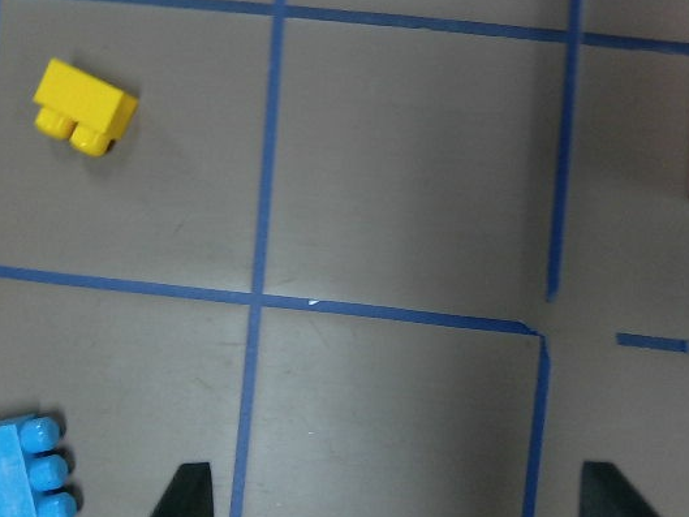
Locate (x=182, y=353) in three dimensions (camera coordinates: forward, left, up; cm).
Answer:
(50.7, 13.5, -7.9)

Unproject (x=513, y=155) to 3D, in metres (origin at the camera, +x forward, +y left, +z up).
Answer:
(0.491, -0.138, 0.084)

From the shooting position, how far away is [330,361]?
502 millimetres

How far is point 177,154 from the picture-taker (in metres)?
0.504

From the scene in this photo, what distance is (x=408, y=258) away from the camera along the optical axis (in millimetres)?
497

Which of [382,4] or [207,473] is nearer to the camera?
[207,473]

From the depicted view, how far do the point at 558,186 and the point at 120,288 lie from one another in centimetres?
37.1

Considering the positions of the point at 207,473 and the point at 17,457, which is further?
the point at 17,457

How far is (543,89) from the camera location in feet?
1.602

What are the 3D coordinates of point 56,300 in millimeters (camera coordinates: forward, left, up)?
(512, 242, -35)

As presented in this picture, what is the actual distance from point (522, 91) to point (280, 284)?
0.832ft

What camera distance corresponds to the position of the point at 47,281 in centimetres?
51.1

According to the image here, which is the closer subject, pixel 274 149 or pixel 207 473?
pixel 207 473

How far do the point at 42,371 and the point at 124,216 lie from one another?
0.489 feet

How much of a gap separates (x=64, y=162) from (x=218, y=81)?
0.146 m

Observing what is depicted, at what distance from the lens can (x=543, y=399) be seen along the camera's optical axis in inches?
19.44

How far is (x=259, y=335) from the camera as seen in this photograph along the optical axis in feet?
1.653

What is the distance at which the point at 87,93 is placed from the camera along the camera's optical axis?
1.555 ft

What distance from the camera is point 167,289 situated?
1.661 ft

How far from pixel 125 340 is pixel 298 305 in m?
0.149

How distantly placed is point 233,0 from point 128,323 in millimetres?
282
